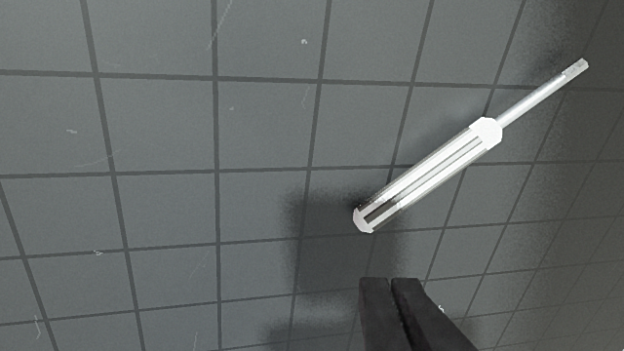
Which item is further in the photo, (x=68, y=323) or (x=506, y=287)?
(x=506, y=287)

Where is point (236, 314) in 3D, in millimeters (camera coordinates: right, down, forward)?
(-39, 72, 211)

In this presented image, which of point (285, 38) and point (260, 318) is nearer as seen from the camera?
point (285, 38)

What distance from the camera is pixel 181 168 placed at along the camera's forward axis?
0.160m

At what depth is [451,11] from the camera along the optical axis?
0.151 meters

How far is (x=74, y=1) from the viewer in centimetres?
12.2

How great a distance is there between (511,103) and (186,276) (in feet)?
0.548

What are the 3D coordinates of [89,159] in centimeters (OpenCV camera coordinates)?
(-8.2, -0.6, 14.9)

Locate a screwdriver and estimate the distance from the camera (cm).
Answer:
(450, 157), 17.2 cm

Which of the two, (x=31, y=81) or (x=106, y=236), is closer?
(x=31, y=81)

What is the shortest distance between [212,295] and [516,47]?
0.177 m

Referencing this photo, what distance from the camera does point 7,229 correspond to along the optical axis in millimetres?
157

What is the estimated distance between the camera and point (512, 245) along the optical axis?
0.233 meters

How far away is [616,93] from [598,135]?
0.072 ft

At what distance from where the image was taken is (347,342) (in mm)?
247

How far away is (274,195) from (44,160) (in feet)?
0.285

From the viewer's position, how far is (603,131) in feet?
0.660

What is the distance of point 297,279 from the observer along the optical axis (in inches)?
8.18
